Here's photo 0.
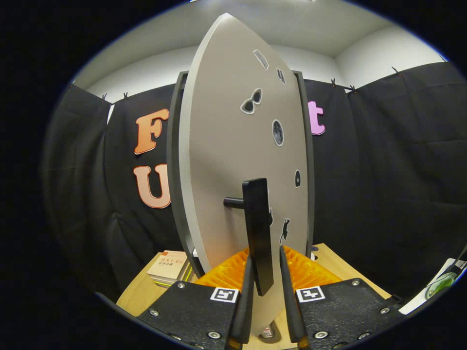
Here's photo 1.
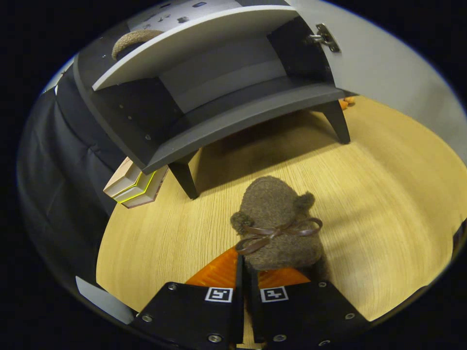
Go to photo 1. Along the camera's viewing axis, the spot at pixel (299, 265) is 9.2 cm out.
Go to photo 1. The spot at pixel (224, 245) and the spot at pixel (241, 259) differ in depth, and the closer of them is the spot at pixel (241, 259).
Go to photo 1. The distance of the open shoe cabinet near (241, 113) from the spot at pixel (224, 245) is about 19.6 cm.
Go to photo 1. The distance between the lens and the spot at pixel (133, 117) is 20.8 cm.
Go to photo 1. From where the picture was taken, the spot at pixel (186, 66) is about 30.9 cm away.
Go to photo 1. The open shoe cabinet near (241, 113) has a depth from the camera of 19.6 cm.
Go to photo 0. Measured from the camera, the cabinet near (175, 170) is 37.9 cm away.
